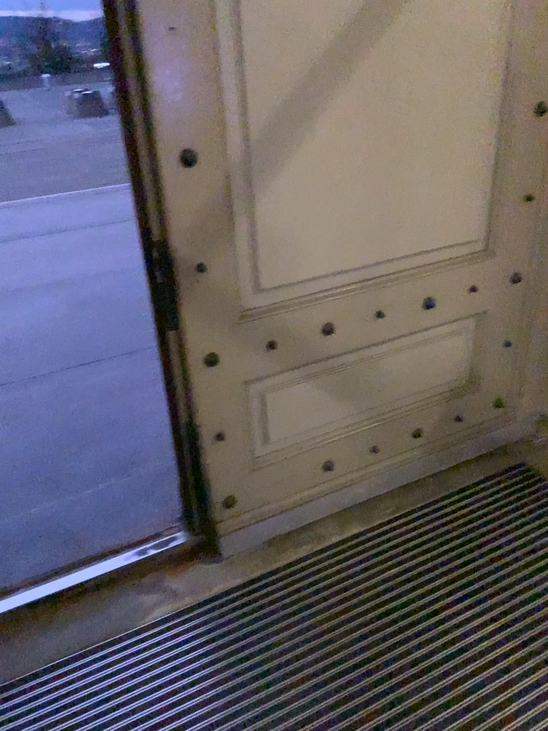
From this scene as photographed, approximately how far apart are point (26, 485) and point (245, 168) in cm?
149

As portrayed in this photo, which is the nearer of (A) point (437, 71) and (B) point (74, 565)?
(A) point (437, 71)

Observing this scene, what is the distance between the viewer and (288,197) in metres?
1.57

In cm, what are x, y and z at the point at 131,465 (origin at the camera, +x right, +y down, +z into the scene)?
(-55, 42, 233)

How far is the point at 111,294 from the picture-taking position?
3.98 metres

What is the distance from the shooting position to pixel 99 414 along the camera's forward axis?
2.68m

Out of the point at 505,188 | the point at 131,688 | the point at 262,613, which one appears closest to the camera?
the point at 131,688

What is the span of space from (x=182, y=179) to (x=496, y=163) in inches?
38.8

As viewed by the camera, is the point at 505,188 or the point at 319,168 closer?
the point at 319,168

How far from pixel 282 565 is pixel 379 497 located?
17.5 inches

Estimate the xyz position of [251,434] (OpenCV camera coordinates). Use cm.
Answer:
(-7, 23, 184)

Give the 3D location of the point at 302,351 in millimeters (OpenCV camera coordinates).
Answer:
(88, -19, 1785)

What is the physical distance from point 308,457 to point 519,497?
0.77 m

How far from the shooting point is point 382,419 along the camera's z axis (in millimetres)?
2061

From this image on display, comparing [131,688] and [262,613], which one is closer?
[131,688]

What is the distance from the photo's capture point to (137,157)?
4.65ft

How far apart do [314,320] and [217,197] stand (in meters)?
0.47

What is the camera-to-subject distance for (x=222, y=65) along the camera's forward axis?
137cm

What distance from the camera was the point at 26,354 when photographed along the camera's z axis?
10.8ft

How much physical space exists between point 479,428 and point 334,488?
2.10 ft

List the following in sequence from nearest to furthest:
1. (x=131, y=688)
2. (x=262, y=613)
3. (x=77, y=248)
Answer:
(x=131, y=688)
(x=262, y=613)
(x=77, y=248)

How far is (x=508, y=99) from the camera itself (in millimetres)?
1738

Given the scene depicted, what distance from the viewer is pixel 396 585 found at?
1813mm
